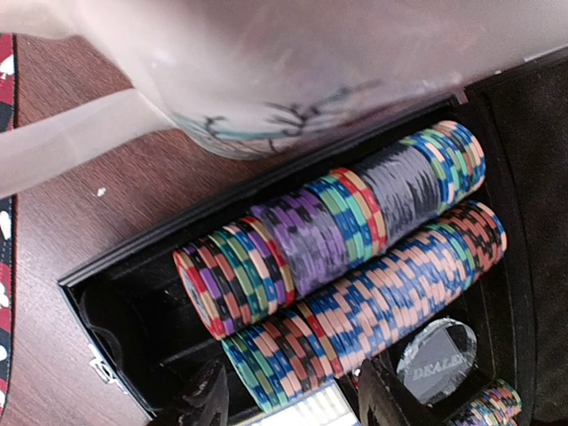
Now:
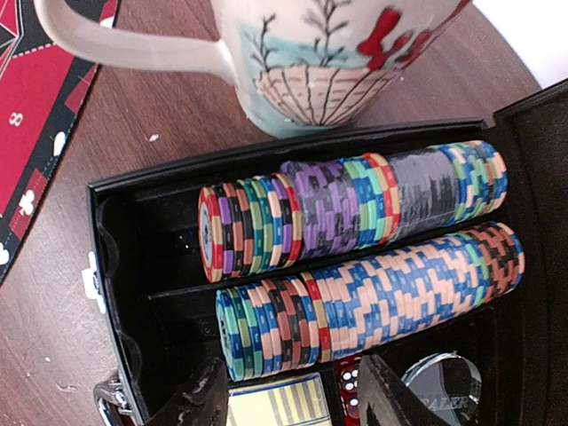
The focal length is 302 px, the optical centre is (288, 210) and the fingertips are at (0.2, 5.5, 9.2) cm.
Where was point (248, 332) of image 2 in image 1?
[268, 381]
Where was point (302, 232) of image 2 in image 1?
[293, 283]
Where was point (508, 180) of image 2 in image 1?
[485, 162]
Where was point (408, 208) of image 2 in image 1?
[393, 225]
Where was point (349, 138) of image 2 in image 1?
[317, 158]
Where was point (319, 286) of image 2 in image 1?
[320, 321]
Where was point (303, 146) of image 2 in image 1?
[271, 182]
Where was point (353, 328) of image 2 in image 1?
[360, 351]
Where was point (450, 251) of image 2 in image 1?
[437, 251]
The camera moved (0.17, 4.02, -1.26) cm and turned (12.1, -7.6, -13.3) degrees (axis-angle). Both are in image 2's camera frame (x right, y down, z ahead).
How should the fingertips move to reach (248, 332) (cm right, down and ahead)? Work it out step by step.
In image 1: (268, 381)
Lens distortion: too large to triangulate
Estimated depth ≈ 10.1 cm
Right of the camera ≈ -1.4 cm
Down from the camera ≈ 4.4 cm
Offset = (right, down, depth) − fingertips = (-1.4, 4.4, 10.1) − (0.2, 5.5, 9.2) = (-1.6, -1.1, 0.9) cm
Would the fingertips close on that exact spot? maybe
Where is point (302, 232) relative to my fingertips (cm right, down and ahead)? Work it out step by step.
In image 1: (293, 283)
Lens distortion: small
With the camera's turn undone = (293, 283) rotated by (-12.1, 7.6, 13.3) degrees = (309, 360)
Shift in y = 360 − 232 = 128 px
Pixels from centre = 360 − 210 = 150 px
Depth = (focal length × move down − pixels from centre × move ahead) ÷ shift = (302 × 4.02 − 150 × (-1.26)) ÷ 128 = (1214.04 − (-189)) ÷ 128 = 1403.04 ÷ 128 = 11.0 cm
Right of the camera = (x − centre x) × depth ÷ focal length = (302 − 288) × 11.0 ÷ 302 = 0.5 cm
Down from the camera = (y − centre y) × depth ÷ focal length = (232 − 210) × 11.0 ÷ 302 = 0.8 cm
Offset = (right, down, depth) − fingertips = (0.5, 0.8, 11.0) − (0.2, 5.5, 9.2) = (0.3, -4.7, 1.8) cm
Would the fingertips close on that exact spot? no
